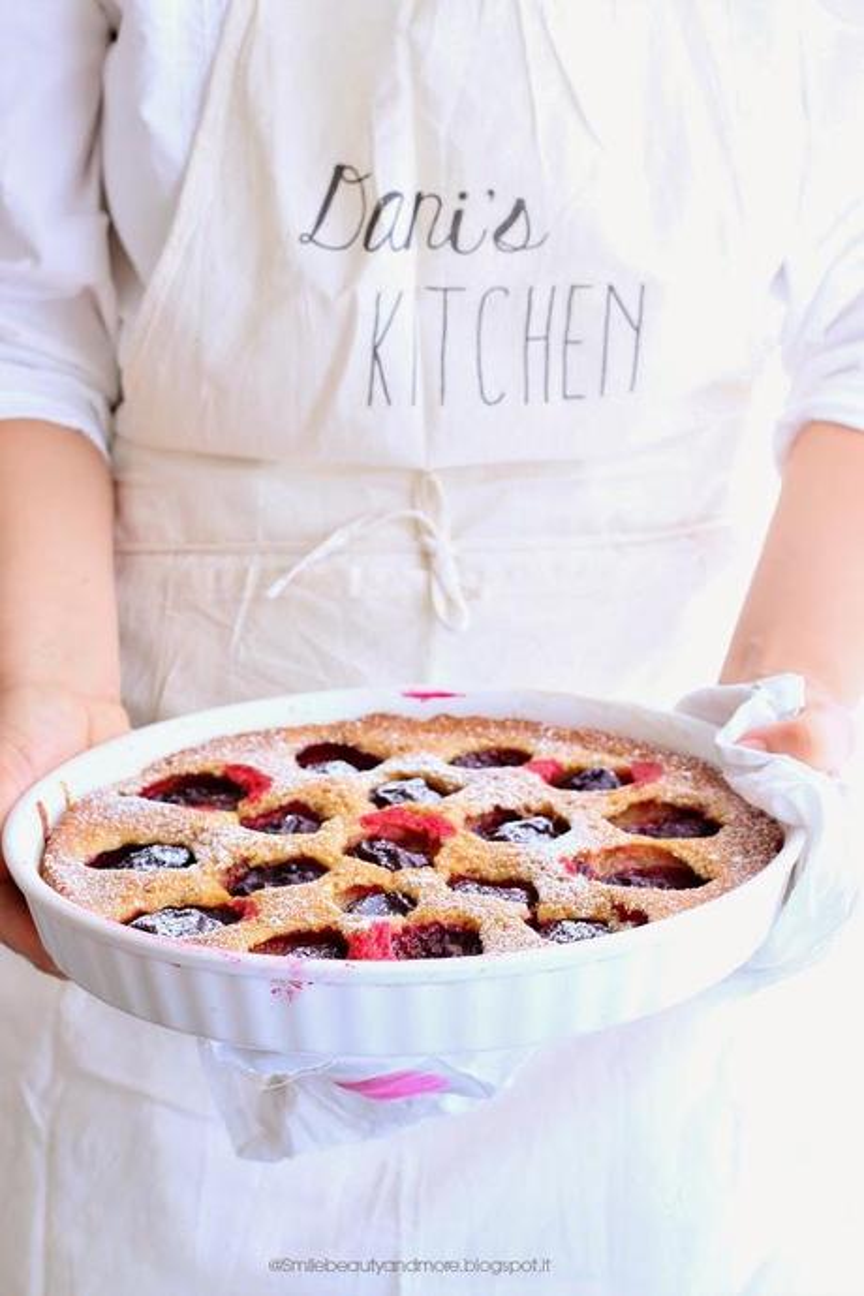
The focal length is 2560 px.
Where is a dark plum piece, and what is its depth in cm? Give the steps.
Location: (641, 868)
Endpoints: (575, 863), (709, 878)
Size in the image = √((709 − 575)² + (878 − 863)²) = 135 px
True size ≈ 4.7 cm
Depth = focal length × true size ÷ size in the image = 2560 × 4.7 ÷ 135 = 89.1 cm
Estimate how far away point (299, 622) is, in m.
1.044
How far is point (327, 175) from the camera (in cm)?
99.4
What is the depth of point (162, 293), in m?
1.012
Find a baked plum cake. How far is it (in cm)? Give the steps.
Location: (408, 838)
Endpoints: (47, 849), (780, 827)
Size in the image = √((780 − 47)² + (849 − 827)²) = 733 px
True size ≈ 25.7 cm
Depth = focal length × true size ÷ size in the image = 2560 × 25.7 ÷ 733 = 89.8 cm
